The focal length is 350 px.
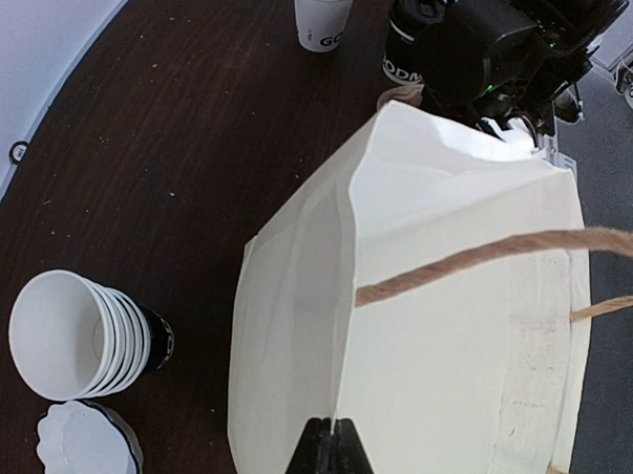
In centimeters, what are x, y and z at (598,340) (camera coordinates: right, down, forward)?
(40.0, 14.3, 37.5)

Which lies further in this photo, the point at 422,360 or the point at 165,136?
the point at 165,136

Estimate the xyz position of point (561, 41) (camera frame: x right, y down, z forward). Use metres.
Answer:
(0.160, -0.132, 0.170)

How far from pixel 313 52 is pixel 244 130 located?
0.167m

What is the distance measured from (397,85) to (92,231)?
452 millimetres

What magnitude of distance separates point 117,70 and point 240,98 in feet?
0.729

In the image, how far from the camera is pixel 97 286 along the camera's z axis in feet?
0.702

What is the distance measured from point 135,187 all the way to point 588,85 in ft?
2.639

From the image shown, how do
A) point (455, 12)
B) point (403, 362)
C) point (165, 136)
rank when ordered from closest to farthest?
point (455, 12) → point (403, 362) → point (165, 136)

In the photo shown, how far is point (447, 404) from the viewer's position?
0.226 m

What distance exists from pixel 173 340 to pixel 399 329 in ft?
0.827

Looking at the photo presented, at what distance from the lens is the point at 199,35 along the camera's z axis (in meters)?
0.475

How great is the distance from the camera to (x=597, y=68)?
1.744 ft

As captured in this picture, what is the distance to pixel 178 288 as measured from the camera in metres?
0.369

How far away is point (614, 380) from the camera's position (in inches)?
14.11

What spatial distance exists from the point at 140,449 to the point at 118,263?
215mm

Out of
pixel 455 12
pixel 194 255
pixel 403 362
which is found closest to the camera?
pixel 455 12

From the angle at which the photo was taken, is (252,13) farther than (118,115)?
Yes

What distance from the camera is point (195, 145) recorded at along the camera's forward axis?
41.9cm

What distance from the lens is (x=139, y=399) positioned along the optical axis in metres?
0.332

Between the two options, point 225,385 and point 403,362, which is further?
point 225,385

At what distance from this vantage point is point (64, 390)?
181mm

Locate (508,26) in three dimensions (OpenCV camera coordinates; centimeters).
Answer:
(11.0, -12.4, 16.0)
